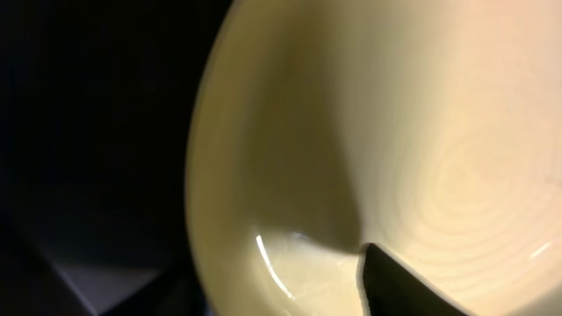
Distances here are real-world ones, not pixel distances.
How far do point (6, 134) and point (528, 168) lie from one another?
16.1 centimetres

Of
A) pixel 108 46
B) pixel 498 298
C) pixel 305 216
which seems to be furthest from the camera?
pixel 498 298

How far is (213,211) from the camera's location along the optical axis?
8.7 cm

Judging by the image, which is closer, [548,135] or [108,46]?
[108,46]

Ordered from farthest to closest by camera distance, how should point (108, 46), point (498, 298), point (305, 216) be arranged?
point (498, 298) → point (305, 216) → point (108, 46)

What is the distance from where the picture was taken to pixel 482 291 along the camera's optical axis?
119 millimetres

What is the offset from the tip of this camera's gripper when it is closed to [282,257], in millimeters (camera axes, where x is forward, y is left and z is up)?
(1, -1, 0)

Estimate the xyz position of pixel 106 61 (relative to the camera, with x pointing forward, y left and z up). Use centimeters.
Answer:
(7.3, 4.5, 2.5)

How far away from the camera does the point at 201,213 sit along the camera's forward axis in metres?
0.087

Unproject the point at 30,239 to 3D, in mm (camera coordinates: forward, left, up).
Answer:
(85, 76, -24)

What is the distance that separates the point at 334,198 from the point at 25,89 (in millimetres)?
89

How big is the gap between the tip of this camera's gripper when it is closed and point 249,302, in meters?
0.020

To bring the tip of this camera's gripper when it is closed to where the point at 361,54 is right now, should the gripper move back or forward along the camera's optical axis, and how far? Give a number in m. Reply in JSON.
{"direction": "back", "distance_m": 0.018}

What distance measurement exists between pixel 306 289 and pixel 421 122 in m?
0.069

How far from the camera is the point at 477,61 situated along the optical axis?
0.274ft

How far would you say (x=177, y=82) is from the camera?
7.5 centimetres

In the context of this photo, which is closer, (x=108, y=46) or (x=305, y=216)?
(x=108, y=46)

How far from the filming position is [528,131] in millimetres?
94

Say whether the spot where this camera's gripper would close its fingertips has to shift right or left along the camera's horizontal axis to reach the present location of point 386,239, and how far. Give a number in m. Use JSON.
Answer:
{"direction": "right", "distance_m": 0.037}

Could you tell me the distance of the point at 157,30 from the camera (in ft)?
0.235

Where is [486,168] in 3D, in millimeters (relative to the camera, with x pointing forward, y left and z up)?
(96, -69, -4)

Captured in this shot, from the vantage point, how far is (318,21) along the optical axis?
0.073 meters

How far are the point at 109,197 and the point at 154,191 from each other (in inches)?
0.53

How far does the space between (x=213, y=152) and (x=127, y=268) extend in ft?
0.164

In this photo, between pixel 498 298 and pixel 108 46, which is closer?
pixel 108 46

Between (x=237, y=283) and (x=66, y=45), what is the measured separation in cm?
8.4

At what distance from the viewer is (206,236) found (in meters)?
0.088
